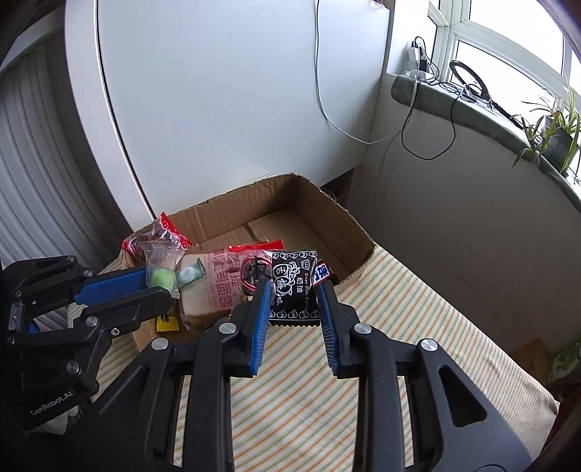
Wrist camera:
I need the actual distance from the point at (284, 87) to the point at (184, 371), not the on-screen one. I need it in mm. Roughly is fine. 394 millimeters
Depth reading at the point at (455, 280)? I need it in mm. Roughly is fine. 569 millimeters
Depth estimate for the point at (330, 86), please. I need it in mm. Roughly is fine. 391 millimeters
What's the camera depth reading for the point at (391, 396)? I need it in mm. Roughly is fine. 45 millimeters
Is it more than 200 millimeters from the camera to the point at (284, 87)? yes
